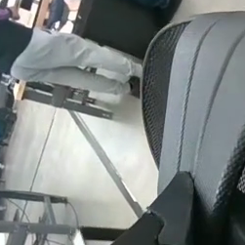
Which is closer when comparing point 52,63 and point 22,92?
point 52,63

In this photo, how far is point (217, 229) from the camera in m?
0.073

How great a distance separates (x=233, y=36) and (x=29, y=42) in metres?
2.051

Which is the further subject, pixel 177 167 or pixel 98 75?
pixel 98 75

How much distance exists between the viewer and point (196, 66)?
11.0 cm

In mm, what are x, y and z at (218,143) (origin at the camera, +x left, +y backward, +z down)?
(-26, -82, 6)

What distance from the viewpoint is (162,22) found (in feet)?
8.177

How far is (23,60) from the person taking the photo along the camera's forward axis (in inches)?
79.64

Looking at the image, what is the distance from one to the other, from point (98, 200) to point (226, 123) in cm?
281.7

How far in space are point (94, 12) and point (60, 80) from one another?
1.824 ft

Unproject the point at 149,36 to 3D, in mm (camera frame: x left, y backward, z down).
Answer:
(-221, -2500, -674)

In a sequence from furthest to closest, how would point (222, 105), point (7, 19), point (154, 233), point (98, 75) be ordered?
point (98, 75) → point (7, 19) → point (222, 105) → point (154, 233)

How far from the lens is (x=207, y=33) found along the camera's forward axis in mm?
112

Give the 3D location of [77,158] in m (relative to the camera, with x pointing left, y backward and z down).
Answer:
(0.471, -3.518, 0.393)

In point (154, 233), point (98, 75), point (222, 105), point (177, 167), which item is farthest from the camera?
point (98, 75)

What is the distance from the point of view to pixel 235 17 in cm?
10.5

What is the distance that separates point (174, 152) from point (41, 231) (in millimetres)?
3188

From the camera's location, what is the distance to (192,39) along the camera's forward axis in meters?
0.121

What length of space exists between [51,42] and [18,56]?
21.7 cm

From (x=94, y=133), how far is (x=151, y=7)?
1.414 m

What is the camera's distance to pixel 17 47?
78.29 inches

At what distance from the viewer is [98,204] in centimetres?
280.7
